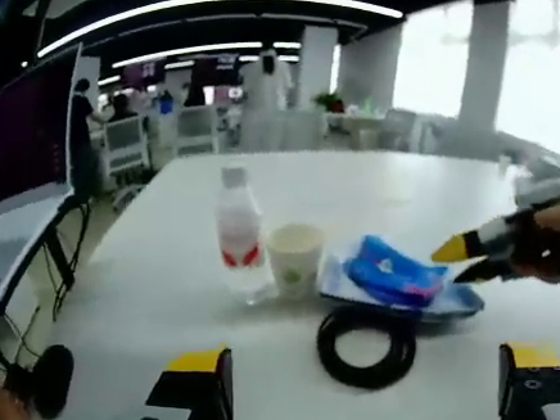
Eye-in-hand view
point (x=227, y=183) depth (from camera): 29.0 centimeters
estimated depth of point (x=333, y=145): 425.6 centimeters
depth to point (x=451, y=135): 271.9 centimeters
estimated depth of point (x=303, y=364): 25.5 centimeters
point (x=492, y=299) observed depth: 30.0 centimeters
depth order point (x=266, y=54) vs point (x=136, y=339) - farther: Point (x=266, y=54)
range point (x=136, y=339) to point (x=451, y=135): 345.1 centimeters
